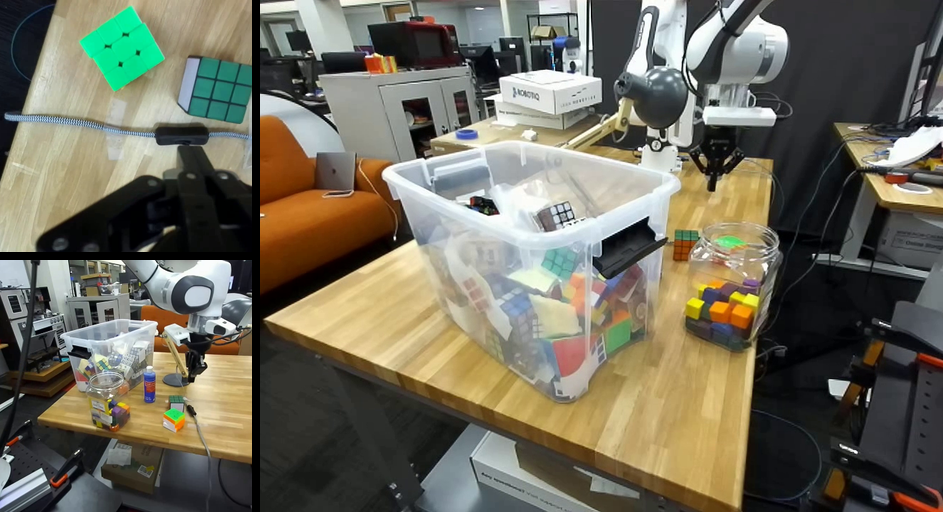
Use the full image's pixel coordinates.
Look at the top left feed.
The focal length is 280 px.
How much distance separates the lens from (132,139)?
0.324 m

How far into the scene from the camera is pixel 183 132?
30.6 centimetres

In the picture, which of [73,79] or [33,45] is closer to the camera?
[73,79]

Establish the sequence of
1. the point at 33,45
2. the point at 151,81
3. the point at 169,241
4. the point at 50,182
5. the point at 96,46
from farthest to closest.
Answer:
the point at 33,45, the point at 50,182, the point at 151,81, the point at 96,46, the point at 169,241

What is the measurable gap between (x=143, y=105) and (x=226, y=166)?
0.423 feet

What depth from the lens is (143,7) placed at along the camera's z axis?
0.288m

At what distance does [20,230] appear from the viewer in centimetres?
35.7

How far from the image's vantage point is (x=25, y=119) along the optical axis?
31.8 centimetres

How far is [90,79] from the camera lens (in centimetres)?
30.9

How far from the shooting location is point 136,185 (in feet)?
0.386

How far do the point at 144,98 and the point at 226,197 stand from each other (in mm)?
215

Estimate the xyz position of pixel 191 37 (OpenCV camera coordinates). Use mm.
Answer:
(70, -95, 295)

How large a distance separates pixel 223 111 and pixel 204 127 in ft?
0.184

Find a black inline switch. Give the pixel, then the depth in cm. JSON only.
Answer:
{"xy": [182, 135], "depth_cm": 30.4}

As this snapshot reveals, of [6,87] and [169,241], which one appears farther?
[6,87]

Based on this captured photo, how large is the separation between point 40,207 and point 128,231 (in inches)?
10.65

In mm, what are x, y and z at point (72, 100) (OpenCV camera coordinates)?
(-60, -28, 315)

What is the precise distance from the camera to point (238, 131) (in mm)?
323
